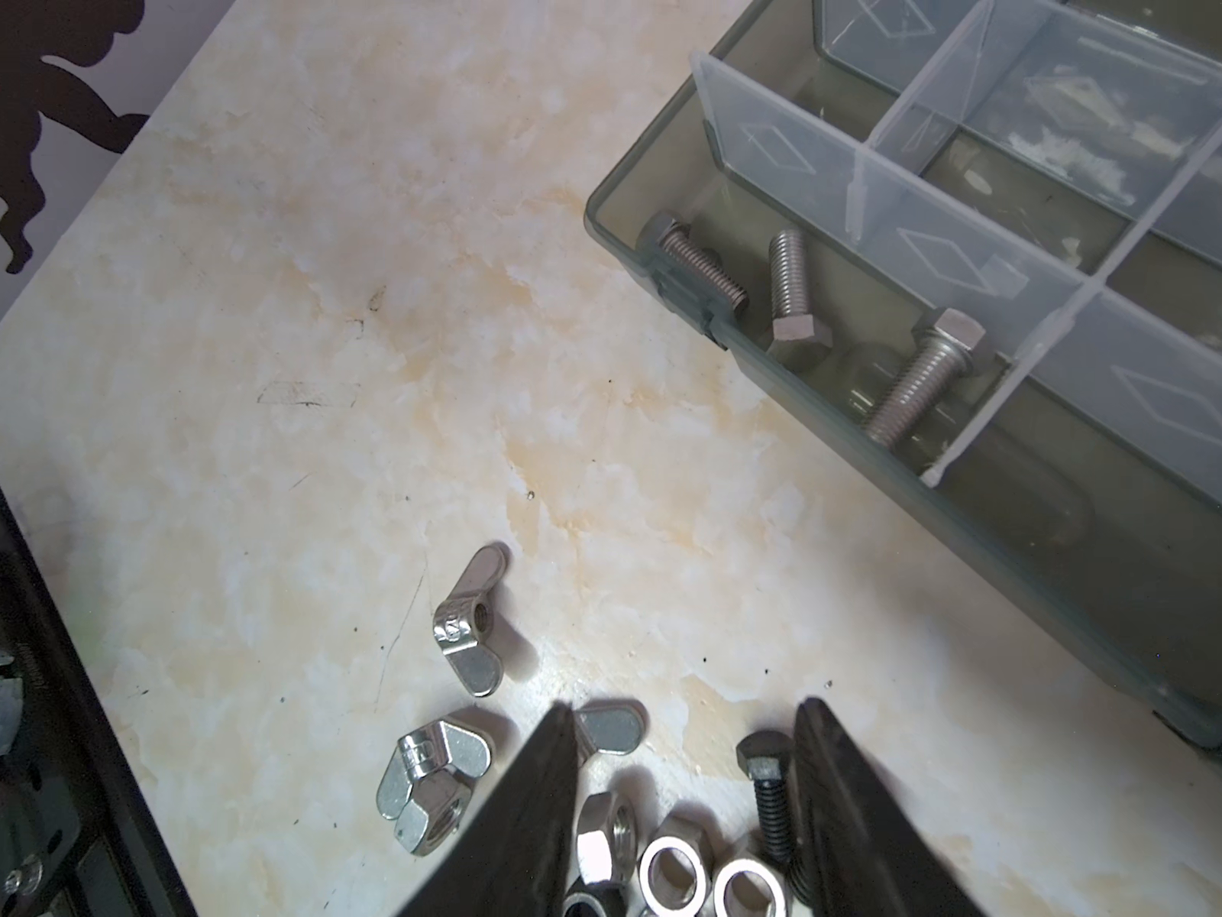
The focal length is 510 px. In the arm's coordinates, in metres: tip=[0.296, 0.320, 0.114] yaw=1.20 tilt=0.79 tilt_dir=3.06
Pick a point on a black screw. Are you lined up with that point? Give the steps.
Black screw: at (767, 782)
Spot straight below the gripper: (755, 663)
Error right in the image ≈ 0.004 m
Error up in the image ≈ -0.033 m
Image right, in the arm's axes = (cos(yaw), sin(yaw)) = (cos(1.20), sin(1.20)) = (0.362, 0.932)
Image up, in the arm's axes = (-sin(yaw), cos(yaw)) = (-0.932, 0.362)
Move = error right × image right + error up × image up = 0.004 × (0.362, 0.932) + (-0.033) × (-0.932, 0.362) = (0.032, -0.008) m
Target = tip + move = (0.296, 0.320) + (0.032, -0.008) = (0.328, 0.312) m
Length of the move = √(0.032² + (-0.008)²) = 0.033 m
Lined up (within 0.02 m)? 0.033 ≥ 0.02, so no
